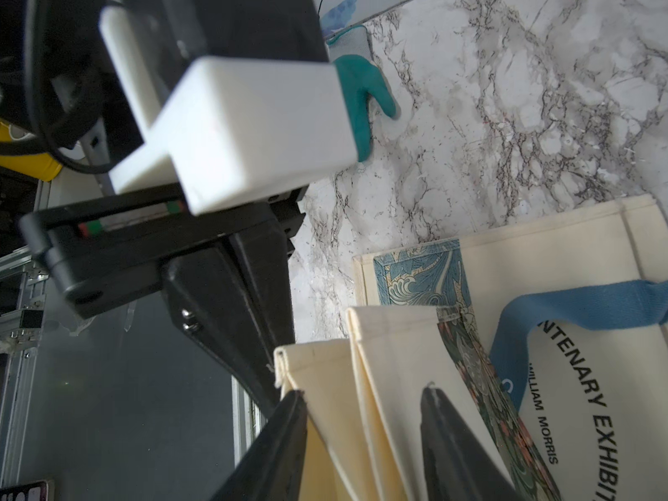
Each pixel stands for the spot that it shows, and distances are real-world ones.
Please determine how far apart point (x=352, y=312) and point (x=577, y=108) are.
387 mm.

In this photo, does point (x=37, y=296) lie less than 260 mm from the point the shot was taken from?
No.

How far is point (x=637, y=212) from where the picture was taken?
247 mm.

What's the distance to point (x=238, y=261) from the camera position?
112 mm.

